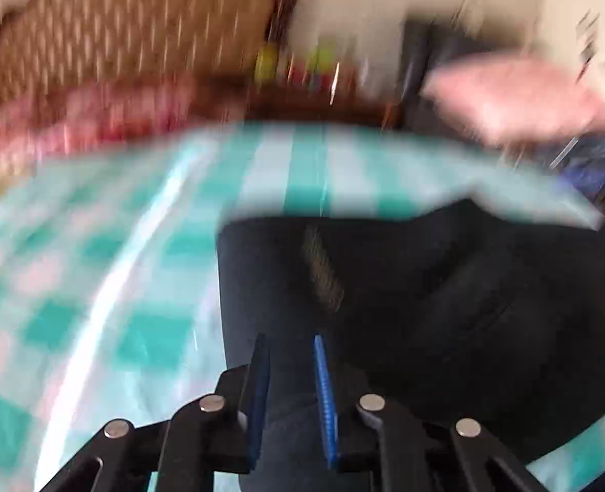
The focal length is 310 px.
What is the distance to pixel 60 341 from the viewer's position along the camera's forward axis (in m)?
0.19

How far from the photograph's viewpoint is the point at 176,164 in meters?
0.47

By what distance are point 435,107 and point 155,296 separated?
112.6 cm

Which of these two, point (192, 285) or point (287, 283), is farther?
point (192, 285)

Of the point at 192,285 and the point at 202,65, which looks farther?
the point at 202,65

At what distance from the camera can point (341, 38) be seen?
1.28 meters

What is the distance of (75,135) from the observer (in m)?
0.64

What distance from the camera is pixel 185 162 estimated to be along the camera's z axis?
0.46 metres

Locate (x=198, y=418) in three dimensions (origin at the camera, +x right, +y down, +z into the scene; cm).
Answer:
(-2.6, 4.2, 6.6)

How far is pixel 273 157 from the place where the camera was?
18.45 inches

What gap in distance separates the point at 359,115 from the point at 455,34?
590 millimetres

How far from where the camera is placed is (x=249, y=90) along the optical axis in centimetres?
101.8

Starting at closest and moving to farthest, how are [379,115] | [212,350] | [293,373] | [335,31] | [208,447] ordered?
[208,447] → [293,373] → [212,350] → [379,115] → [335,31]

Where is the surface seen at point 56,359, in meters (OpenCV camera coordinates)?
(-0.191, 0.084, 0.175)

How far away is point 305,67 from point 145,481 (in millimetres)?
1391

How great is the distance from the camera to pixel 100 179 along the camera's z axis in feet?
1.39

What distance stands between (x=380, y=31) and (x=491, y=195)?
1.27 meters

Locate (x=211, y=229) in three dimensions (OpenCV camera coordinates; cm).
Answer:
(-9.3, -1.8, 31.3)

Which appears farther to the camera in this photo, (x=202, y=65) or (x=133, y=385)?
(x=202, y=65)

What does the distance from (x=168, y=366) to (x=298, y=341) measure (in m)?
0.09

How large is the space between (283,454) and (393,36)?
5.473 feet

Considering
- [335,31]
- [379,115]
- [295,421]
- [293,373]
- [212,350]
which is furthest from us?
[335,31]

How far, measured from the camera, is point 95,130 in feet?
2.23
